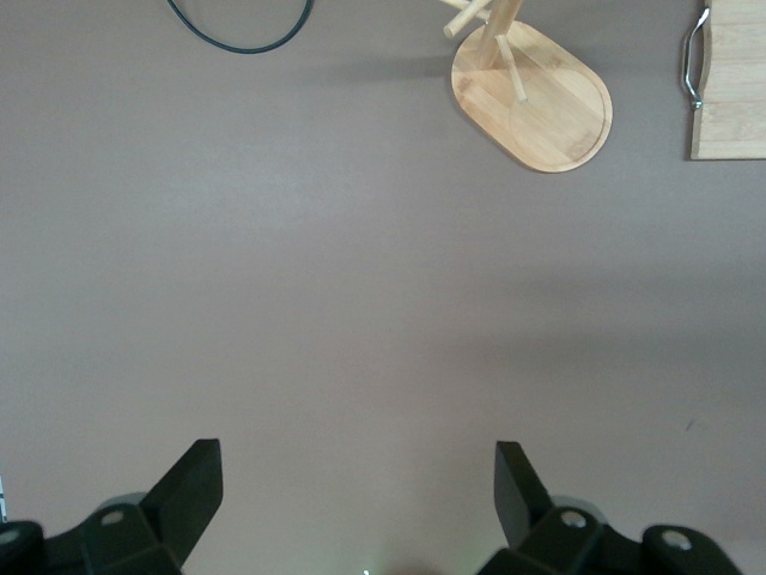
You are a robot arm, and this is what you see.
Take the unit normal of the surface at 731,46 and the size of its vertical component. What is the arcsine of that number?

About 89°

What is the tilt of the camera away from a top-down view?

About 9°

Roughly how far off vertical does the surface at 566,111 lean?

About 89°

